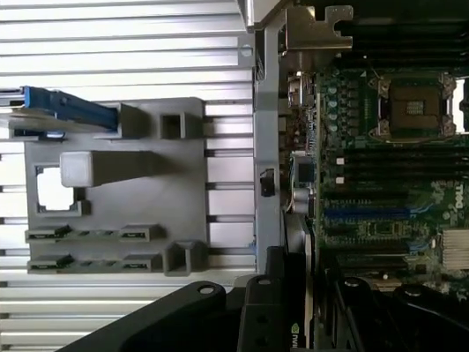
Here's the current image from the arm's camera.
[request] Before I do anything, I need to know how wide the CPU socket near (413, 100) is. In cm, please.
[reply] I'd estimate 7.7 cm.
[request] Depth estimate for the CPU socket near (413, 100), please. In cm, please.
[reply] Estimated at 38.0 cm.
